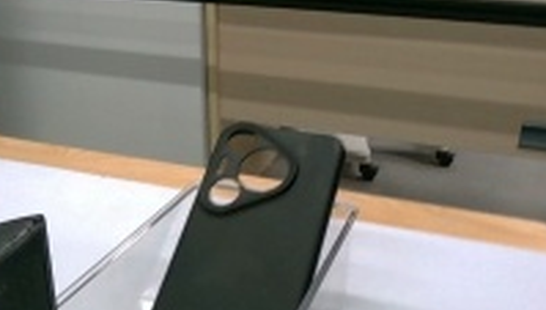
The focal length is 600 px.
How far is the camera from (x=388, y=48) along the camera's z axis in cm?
145.7

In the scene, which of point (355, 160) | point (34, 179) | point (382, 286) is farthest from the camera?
point (355, 160)

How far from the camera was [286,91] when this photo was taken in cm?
158.5

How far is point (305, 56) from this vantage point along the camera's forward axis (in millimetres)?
1533

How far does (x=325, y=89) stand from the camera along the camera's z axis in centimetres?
154.9

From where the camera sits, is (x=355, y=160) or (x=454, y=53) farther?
(x=355, y=160)

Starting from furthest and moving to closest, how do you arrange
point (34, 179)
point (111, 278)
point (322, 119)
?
point (322, 119) > point (34, 179) > point (111, 278)

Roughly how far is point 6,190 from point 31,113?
4.704ft

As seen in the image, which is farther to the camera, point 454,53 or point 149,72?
point 149,72

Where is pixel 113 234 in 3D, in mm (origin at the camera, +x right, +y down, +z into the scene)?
(-118, 60, 442)

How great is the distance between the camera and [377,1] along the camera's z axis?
3.647 ft

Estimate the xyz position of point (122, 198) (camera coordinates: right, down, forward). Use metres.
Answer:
(-0.126, 0.037, 0.498)

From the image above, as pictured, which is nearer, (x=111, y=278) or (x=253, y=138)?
(x=111, y=278)

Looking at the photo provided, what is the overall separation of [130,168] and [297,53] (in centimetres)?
98.7

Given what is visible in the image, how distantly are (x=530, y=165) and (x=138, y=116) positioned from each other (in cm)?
149.4

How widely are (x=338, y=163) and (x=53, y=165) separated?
1.260 feet

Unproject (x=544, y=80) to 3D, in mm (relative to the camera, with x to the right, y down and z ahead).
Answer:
(618, -167, 1365)

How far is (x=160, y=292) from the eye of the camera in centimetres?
30.5

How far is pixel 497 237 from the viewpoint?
487 millimetres

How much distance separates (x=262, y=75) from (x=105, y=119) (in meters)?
0.501

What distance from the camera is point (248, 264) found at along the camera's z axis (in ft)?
1.000

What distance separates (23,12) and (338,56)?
91.6cm

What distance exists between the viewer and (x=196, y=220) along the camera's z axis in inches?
12.83
